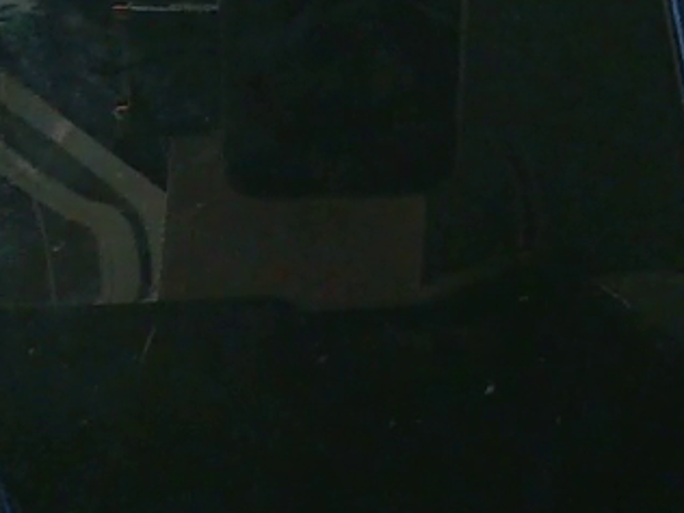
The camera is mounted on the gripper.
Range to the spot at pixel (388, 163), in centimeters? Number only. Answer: 9.1
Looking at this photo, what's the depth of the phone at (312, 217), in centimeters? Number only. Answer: 9.2
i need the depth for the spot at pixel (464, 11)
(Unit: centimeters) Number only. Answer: 8.9
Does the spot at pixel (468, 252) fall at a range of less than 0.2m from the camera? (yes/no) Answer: yes
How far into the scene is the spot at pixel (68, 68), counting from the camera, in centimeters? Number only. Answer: 8.9
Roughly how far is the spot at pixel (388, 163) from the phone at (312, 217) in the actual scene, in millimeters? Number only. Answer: 9
